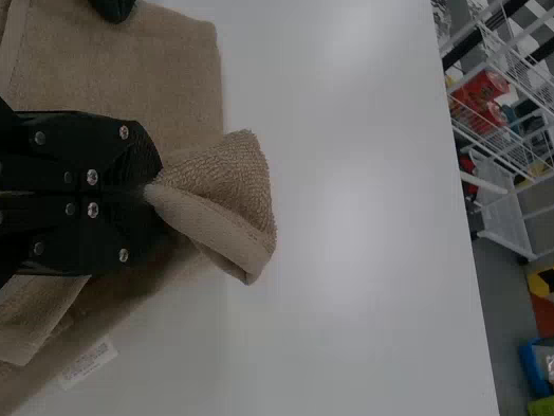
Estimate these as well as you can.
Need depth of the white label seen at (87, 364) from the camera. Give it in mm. roughly 255 millimeters
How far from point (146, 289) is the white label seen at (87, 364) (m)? roughly 0.053 meters
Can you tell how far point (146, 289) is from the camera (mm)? roughly 273 millimeters
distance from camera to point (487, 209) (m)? roughly 1.989 meters
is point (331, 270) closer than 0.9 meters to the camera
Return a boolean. true
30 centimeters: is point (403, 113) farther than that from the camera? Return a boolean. true
